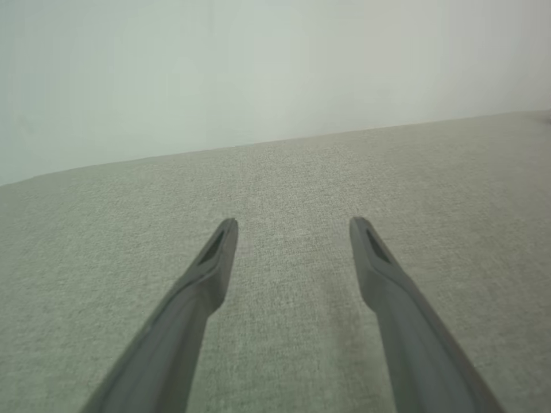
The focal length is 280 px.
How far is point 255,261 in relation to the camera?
0.162 m

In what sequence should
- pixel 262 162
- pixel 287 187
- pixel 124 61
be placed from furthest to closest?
pixel 124 61 → pixel 262 162 → pixel 287 187

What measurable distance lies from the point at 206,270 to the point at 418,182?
0.187 meters

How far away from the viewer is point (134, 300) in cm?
15.1

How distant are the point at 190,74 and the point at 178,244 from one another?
358 millimetres

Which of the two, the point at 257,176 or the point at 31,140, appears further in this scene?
the point at 31,140

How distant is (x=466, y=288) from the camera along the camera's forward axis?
0.435 ft

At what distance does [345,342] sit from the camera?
0.118 m

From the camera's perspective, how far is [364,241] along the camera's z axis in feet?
0.308

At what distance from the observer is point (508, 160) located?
22.8cm

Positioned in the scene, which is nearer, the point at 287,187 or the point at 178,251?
the point at 178,251

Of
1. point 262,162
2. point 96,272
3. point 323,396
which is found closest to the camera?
point 323,396

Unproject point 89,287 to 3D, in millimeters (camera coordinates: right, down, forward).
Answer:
(-107, 47, 164)

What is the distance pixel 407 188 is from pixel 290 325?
139 mm

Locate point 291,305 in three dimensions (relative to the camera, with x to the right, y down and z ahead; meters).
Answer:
(0.008, 0.049, 0.136)

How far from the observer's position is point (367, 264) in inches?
3.41

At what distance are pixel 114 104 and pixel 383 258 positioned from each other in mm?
506

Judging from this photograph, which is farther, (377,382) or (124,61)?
(124,61)

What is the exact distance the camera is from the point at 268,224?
7.41 inches

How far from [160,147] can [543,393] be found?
21.20 inches

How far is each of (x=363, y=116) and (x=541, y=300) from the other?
0.439 metres

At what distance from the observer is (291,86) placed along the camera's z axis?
469mm

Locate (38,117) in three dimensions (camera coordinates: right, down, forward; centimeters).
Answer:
(-37.9, -14.2, 46.0)
